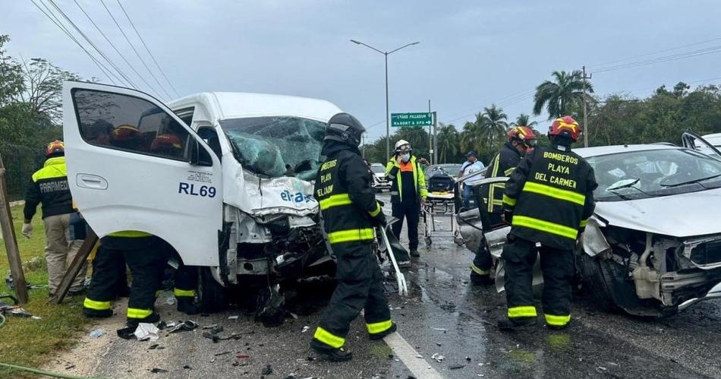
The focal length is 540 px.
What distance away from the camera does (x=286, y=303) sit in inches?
223

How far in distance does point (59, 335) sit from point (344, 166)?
2918 millimetres

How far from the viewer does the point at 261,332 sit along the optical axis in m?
4.83

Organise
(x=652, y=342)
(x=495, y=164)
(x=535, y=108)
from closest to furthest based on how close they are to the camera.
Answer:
(x=652, y=342) → (x=495, y=164) → (x=535, y=108)

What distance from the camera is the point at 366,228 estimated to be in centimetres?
433

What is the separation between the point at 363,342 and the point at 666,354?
2298 millimetres

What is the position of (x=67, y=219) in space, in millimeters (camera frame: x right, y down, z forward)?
(-3257, 338, 5980)

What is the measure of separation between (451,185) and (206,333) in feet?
43.5

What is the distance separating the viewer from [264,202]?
15.8 ft

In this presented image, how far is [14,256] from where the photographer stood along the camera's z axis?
18.1ft

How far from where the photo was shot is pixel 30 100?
30.2m

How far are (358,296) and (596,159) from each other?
328 cm

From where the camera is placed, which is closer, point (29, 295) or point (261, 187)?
point (261, 187)

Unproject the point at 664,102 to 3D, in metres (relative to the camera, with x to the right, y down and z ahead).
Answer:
(21.75, -6.25, 38.44)

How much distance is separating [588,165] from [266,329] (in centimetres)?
320

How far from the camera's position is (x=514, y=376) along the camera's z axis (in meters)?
3.67

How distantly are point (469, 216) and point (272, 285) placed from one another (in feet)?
8.50

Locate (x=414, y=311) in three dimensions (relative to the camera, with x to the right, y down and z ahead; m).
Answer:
(0.54, 1.22, 5.35)

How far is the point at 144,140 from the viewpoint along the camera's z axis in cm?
503

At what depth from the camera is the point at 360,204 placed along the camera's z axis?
4.19 meters

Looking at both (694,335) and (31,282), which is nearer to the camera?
(694,335)

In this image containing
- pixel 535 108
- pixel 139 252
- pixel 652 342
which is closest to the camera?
pixel 652 342

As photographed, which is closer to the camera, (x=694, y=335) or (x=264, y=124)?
(x=694, y=335)
